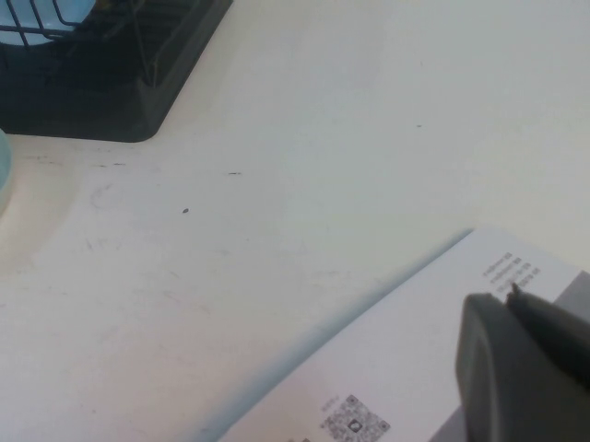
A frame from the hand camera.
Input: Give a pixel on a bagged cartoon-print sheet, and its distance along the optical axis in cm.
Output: I don't see any bagged cartoon-print sheet in this image.
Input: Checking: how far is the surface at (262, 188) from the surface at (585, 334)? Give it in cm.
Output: Approximately 27.7 cm.
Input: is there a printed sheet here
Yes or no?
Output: Yes.
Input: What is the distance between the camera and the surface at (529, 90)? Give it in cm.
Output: Approximately 45.2 cm.
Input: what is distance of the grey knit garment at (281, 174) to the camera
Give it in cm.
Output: I can't tell, because I don't see any grey knit garment.
